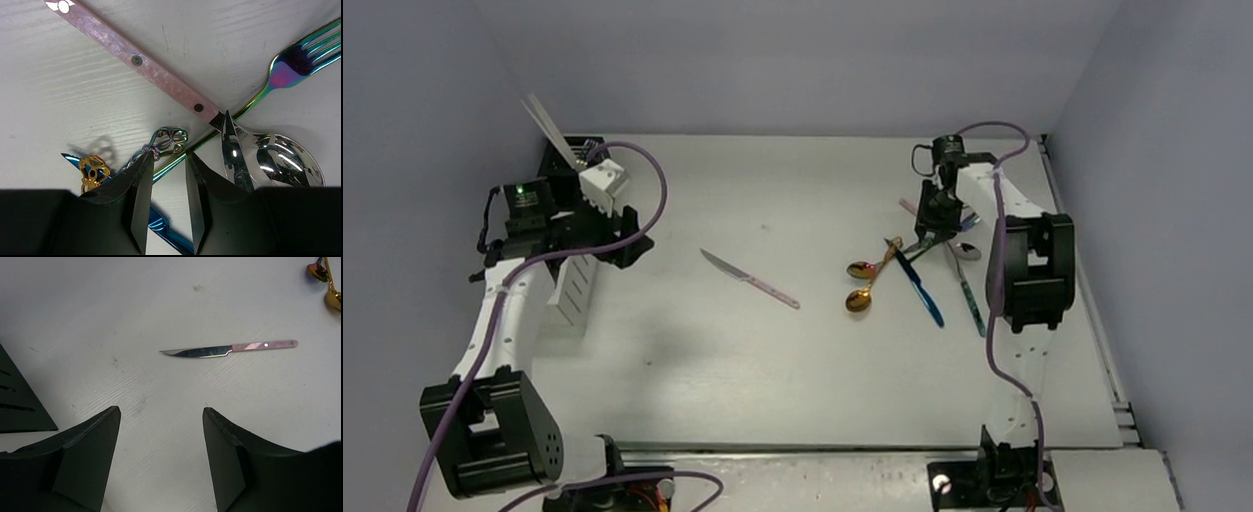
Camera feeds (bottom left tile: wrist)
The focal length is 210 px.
### Left or right: where is the pink-handled knife @ x=230, y=349 relative to the jaws?
right

### Along the tool's pointing axis, how far past the tip is the pink-handled knife @ x=230, y=349 in inches? Leave out the unit.
7.4

### how far in front of the tool tip is the black caddy @ x=16, y=401, along the approach
(in inches) Leave out the unit.
2.7

### The black caddy @ x=16, y=401 — left of the gripper or not? Answer yes or no.
Yes.

